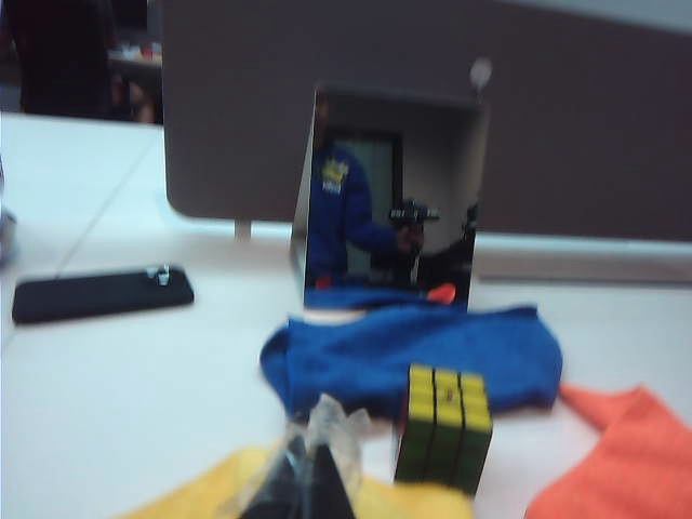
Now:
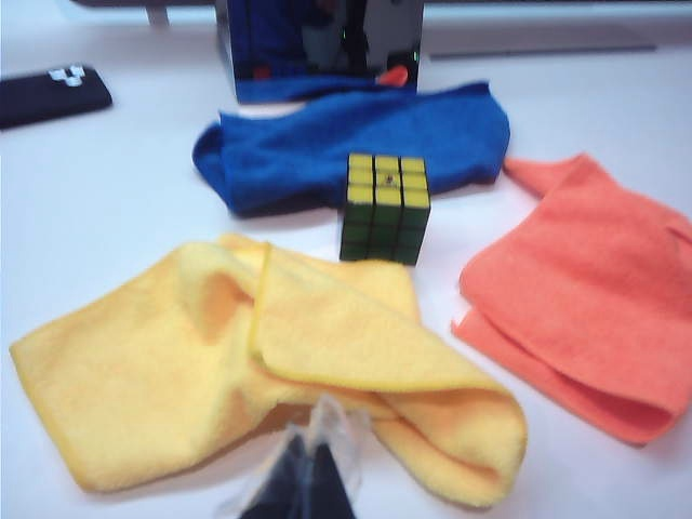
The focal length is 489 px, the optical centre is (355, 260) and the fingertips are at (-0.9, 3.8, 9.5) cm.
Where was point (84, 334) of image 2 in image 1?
out of view
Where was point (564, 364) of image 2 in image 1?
out of view
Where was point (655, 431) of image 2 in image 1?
out of view
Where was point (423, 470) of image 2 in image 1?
out of view
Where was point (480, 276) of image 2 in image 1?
[546, 516]
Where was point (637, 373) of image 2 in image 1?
out of view
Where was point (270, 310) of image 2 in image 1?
out of view
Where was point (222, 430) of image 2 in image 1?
out of view
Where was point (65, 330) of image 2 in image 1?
out of view
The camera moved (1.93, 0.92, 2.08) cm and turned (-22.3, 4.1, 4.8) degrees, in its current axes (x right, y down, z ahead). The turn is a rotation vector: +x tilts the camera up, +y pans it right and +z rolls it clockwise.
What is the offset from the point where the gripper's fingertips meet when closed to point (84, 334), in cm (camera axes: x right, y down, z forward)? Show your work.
Same point in image 1: out of view, so can't triangulate
Depth: about 28.2 cm
Right of the camera: about -15.4 cm
Down from the camera: about 4.2 cm
From the fingertips = (right, down, depth) - fingertips = (-15.4, 4.2, 28.2) - (-0.9, 3.8, 9.5) = (-14.5, 0.4, 18.7) cm
Between the fingers? no
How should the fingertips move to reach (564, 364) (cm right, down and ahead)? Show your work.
Same point in image 1: out of view, so can't triangulate
Depth: about 29.3 cm
Right of the camera = (x - centre x) * depth / focal length = (564 - 355) * 29.3 / 489 = 12.5 cm
Down from the camera = (y - centre y) * depth / focal length = (364 - 260) * 29.3 / 489 = 6.2 cm
From the fingertips = (right, down, depth) - fingertips = (12.5, 6.2, 29.3) - (-0.9, 3.8, 9.5) = (13.4, 2.4, 19.8) cm
Between the fingers? no
